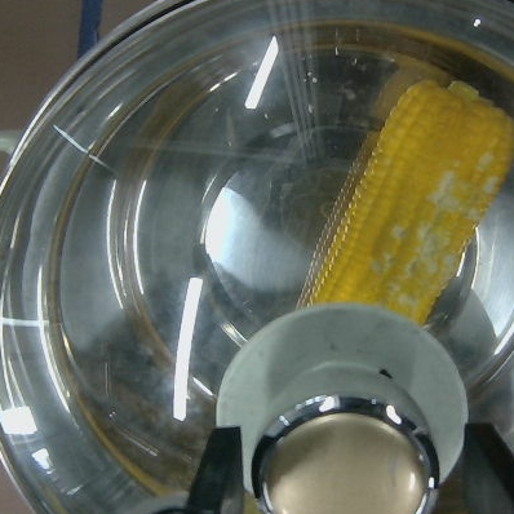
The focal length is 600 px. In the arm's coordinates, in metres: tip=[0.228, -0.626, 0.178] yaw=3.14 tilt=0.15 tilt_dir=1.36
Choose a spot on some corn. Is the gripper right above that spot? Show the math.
Corn: at (429, 227)
Going straight down, the gripper lands at: (353, 459)
Offset right in the picture ~ 0.032 m
Offset up in the picture ~ 0.045 m
Picture right, in the arm's axes = (cos(yaw), sin(yaw)) = (cos(3.14), sin(3.14)) = (-1.000, 0.002)
Picture up, in the arm's axes = (-sin(yaw), cos(yaw)) = (-0.002, -1.000)
Move = offset right * picture right + offset up * picture up = 0.032 * (-1.000, 0.002) + 0.045 * (-0.002, -1.000) = (-0.032, -0.045) m
New position = tip + move = (0.228, -0.626) + (-0.032, -0.045) = (0.196, -0.671) m
Length of the move = sqrt((-0.032)**2 + (-0.045)**2) = 0.055 m
Lined up (within 0.02 m)? 0.055 >= 0.02, so no
